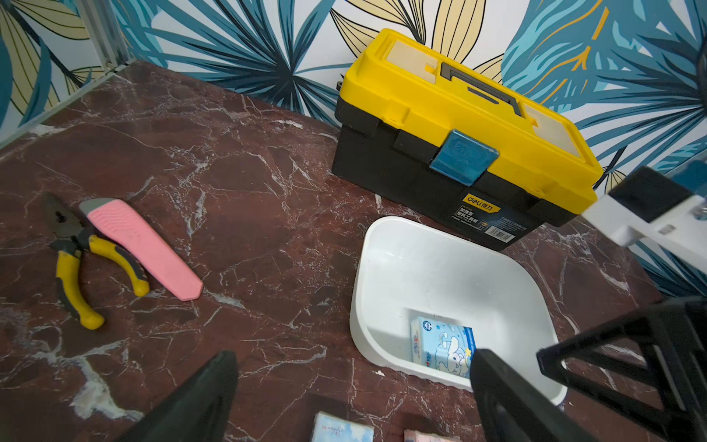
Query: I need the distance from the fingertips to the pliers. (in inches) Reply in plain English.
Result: The separation between the fingertips and the pliers measures 12.5 inches.
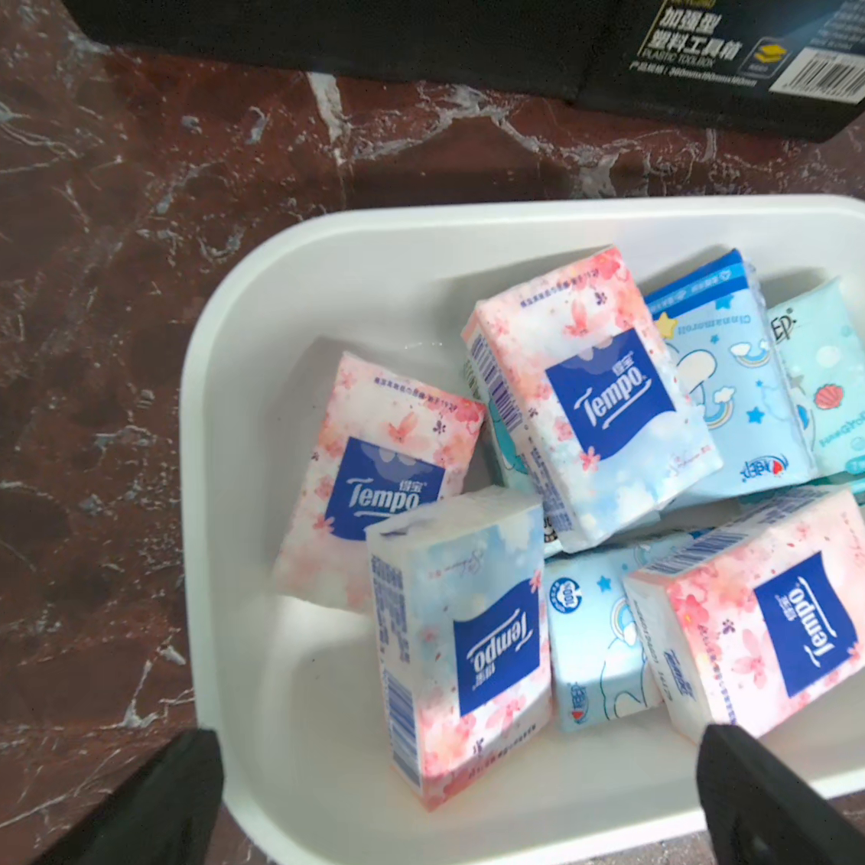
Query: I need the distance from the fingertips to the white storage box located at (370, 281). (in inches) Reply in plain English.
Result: The separation between the fingertips and the white storage box measures 5.0 inches.
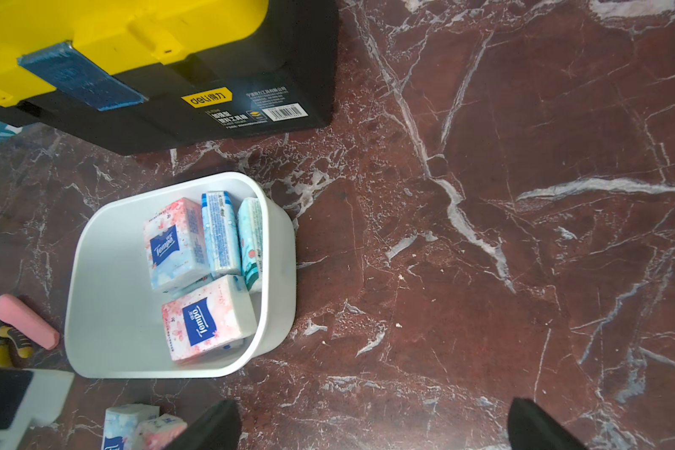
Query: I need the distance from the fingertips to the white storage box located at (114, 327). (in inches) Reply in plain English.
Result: The separation between the fingertips and the white storage box measures 14.8 inches.
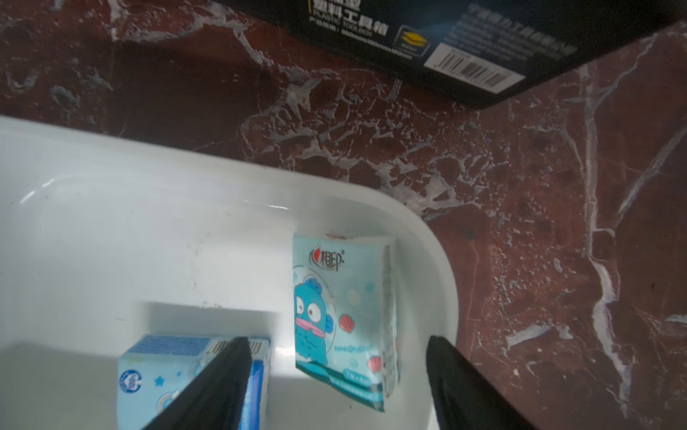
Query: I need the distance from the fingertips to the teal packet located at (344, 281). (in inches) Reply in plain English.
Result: The separation between the fingertips and the teal packet located at (344, 281) measures 1.0 inches.
